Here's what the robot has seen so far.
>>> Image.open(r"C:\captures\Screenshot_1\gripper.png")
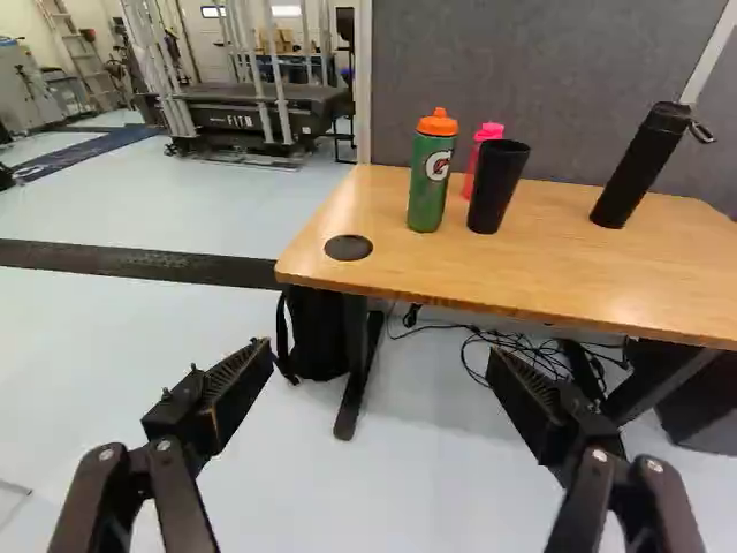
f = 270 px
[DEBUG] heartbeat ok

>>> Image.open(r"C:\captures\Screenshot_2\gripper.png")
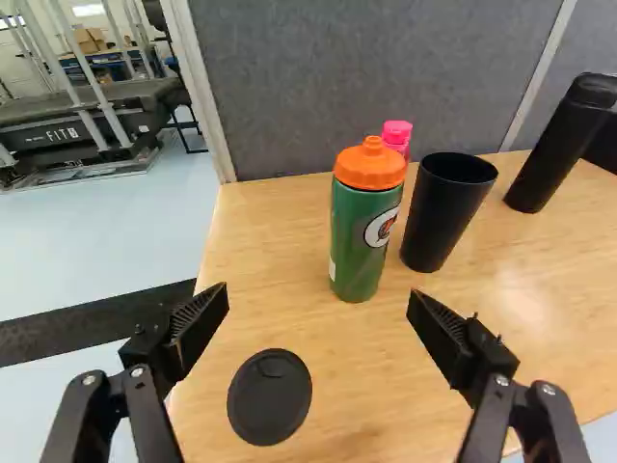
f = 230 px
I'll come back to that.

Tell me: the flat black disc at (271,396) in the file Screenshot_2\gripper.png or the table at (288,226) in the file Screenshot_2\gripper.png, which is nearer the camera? The flat black disc.
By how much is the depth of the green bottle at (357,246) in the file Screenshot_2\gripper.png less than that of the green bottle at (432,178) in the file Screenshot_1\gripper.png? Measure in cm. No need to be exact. 25 centimeters.
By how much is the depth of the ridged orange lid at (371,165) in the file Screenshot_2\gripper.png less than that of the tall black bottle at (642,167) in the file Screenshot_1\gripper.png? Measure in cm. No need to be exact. 33 centimeters.
